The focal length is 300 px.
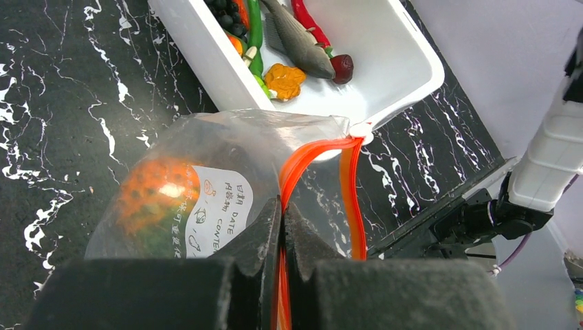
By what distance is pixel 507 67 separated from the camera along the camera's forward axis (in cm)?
67.1

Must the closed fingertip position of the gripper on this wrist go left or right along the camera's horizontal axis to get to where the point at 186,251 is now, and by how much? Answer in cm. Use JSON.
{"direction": "left", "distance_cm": 6.1}

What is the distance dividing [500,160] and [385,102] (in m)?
0.398

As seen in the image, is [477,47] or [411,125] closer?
[411,125]

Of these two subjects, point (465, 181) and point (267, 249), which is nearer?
point (267, 249)

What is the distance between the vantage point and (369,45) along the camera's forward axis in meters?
0.497

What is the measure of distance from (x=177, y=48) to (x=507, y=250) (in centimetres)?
72.5

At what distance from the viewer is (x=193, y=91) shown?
0.423 meters

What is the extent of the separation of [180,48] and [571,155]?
51.7cm

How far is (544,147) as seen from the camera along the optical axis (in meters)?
0.364

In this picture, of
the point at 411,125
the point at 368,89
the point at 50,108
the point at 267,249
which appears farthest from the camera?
the point at 411,125

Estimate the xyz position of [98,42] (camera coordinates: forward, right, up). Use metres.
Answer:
(0.388, -0.248, 0.165)

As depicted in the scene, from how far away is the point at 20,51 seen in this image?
34.7cm

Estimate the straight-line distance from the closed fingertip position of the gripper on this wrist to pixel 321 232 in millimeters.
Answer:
302

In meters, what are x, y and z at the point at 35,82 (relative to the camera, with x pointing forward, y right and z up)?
(0.343, -0.294, 0.100)

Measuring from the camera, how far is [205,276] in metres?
0.034

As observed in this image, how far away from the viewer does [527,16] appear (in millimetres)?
615

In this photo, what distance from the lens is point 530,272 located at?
610mm

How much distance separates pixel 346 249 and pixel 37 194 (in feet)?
1.277

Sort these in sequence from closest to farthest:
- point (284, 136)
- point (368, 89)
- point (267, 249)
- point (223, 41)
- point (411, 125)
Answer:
point (267, 249) < point (284, 136) < point (223, 41) < point (368, 89) < point (411, 125)

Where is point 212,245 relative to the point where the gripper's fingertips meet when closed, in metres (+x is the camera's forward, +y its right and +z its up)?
(0.025, -0.041, -0.027)

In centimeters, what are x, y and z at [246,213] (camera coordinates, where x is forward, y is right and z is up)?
(16.8, -2.2, -2.6)

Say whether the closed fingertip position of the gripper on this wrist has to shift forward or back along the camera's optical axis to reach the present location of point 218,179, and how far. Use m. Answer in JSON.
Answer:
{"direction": "forward", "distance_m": 0.043}

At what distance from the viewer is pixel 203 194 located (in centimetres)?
19.4

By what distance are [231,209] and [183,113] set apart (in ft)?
0.899

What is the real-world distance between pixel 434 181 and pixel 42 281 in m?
0.605

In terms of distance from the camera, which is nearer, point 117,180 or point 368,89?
point 117,180
